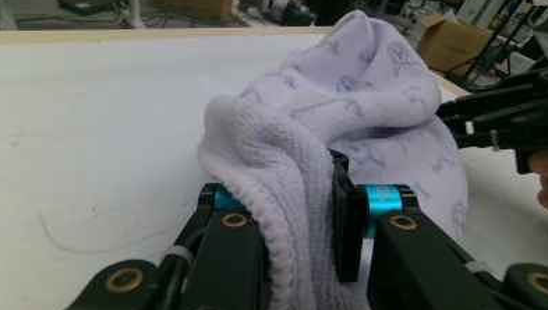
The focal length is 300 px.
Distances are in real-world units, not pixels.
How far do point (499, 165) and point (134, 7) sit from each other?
1.916 m

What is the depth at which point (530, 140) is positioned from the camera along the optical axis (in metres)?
0.191

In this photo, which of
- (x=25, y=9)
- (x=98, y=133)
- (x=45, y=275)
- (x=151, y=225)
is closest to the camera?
(x=45, y=275)

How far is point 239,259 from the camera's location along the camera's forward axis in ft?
0.193

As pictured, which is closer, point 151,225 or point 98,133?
point 151,225

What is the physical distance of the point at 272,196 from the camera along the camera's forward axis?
81mm

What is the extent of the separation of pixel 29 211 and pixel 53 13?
6.946 feet

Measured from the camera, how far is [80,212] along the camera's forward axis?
0.156 meters

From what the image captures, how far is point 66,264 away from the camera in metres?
0.136

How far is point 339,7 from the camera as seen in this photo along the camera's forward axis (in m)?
1.293

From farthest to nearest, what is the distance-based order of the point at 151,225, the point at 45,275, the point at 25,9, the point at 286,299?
the point at 25,9, the point at 151,225, the point at 45,275, the point at 286,299

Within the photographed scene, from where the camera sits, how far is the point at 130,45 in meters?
0.304

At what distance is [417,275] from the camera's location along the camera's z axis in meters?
0.055

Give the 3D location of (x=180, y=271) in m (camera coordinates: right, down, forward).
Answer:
(-0.019, 0.024, 0.061)

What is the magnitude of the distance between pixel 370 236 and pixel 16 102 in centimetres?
24.5

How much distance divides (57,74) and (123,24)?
1.880 metres

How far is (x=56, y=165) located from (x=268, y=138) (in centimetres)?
15.2

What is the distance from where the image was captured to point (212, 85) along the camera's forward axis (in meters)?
0.284

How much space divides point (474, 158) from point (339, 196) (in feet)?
0.925

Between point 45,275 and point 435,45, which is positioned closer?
point 45,275

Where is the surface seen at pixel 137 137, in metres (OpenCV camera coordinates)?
(-0.095, -0.012, 0.208)

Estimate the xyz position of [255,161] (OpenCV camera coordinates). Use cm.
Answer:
(-0.5, 0.2, 9.0)

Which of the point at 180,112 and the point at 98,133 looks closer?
the point at 98,133
